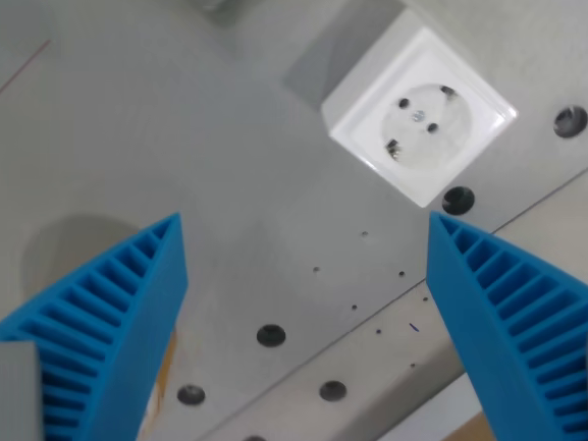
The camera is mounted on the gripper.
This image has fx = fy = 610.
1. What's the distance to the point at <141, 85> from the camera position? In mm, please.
313mm
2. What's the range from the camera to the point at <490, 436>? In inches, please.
13.8in
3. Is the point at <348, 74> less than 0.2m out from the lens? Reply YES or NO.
NO
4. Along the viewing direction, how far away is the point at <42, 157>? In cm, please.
32.9cm
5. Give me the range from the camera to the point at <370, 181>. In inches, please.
13.4in
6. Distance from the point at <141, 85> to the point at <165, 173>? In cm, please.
4.9cm
